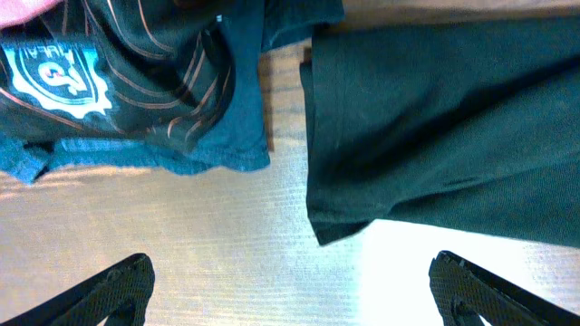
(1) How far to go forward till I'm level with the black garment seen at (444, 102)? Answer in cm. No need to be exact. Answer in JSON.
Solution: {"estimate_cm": 11}
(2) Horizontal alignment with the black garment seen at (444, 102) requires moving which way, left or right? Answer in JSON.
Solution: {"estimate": "right"}
